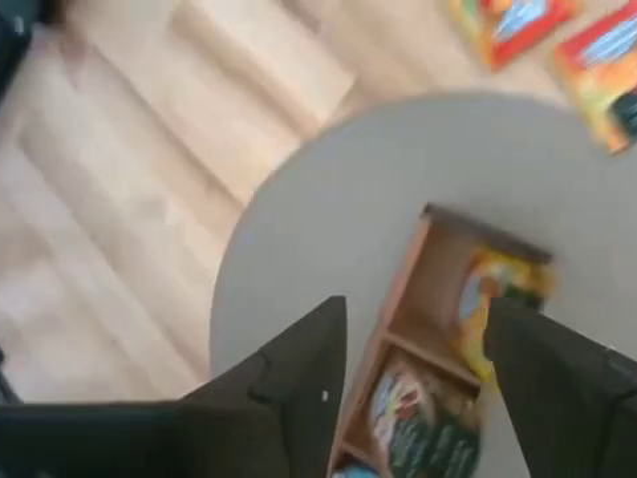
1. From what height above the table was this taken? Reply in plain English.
It's 29.0cm up.
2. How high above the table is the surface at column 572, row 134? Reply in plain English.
Its height is 0.0cm.
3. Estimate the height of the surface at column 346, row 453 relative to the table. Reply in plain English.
It's 4.0cm up.
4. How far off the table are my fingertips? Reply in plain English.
The drop is 18.4cm.
